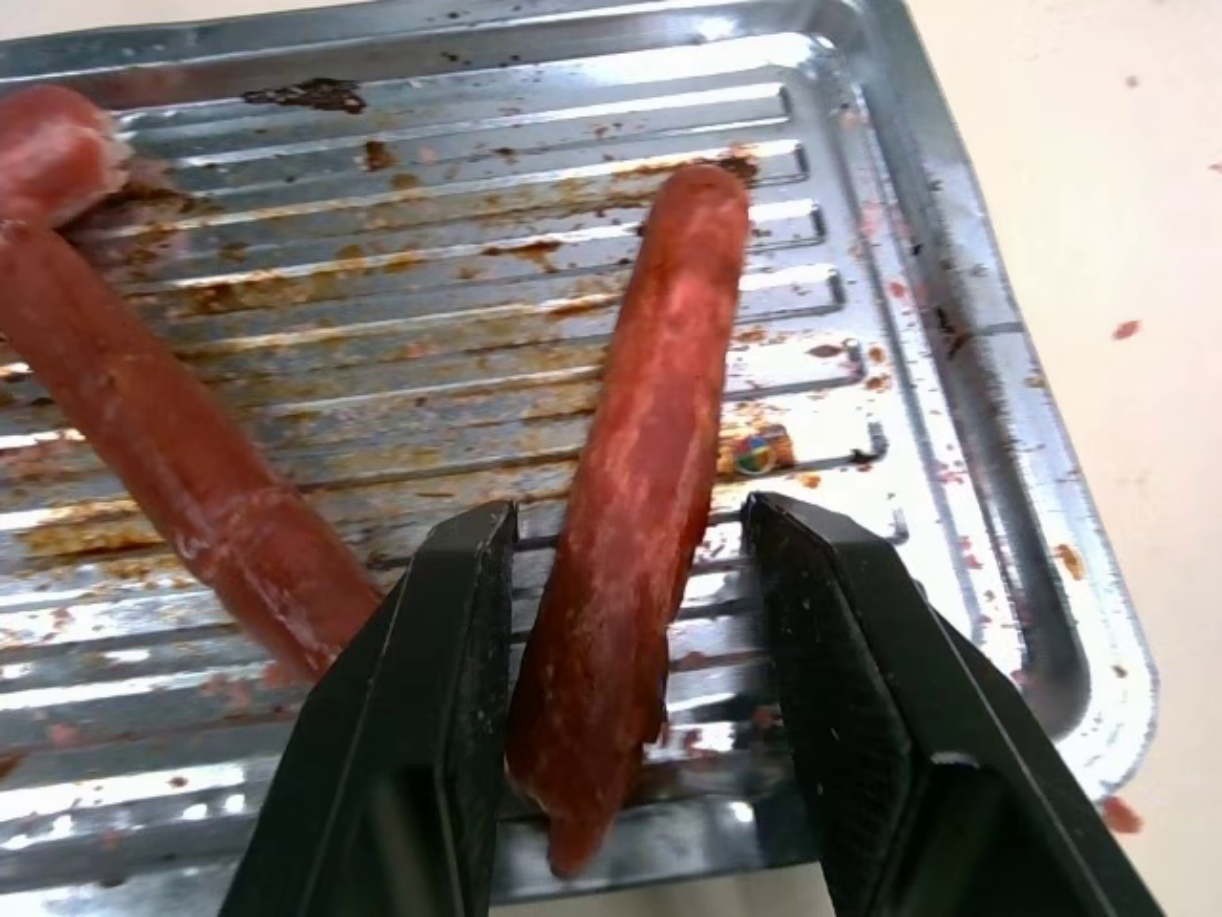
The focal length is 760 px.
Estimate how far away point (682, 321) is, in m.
0.097
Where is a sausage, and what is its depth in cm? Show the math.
Location: (650, 384)
Edge pixels: (552, 848), (732, 173)
Apparent size = √((732 - 552)² + (848 - 173)²) = 699 px
Actual size ≈ 9.2 cm
Distance from the camera = focal length · actual size / apparent size = 760 · 9.2 / 699 = 10.0 cm
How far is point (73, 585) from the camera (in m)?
0.101
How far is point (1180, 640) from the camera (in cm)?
10.2
